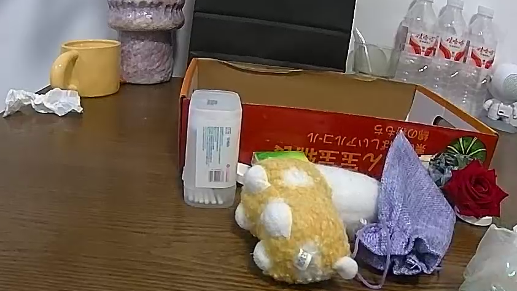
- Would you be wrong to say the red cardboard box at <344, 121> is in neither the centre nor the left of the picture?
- No.
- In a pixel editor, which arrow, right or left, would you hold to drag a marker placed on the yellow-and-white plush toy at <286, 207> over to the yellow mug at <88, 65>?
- Left.
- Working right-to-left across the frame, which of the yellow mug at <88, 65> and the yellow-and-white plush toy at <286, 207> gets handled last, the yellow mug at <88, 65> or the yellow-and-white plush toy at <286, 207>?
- The yellow mug.
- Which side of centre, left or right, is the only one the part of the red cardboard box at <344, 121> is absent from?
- Left.
